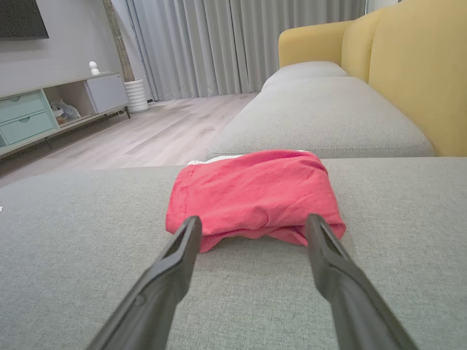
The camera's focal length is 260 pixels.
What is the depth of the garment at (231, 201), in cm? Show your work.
True size ~ 16.1 cm
Opposite edges: (168, 206), (334, 194)
Size in pixels = sqrt((334 - 168)**2 + (206 - 194)**2) = 166 px
Depth = focal length * true size / size in pixels = 260 * 16.1 / 166 = 25.2 cm
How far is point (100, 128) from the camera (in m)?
2.601
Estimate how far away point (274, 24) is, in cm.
306.3
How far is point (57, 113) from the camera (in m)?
2.198
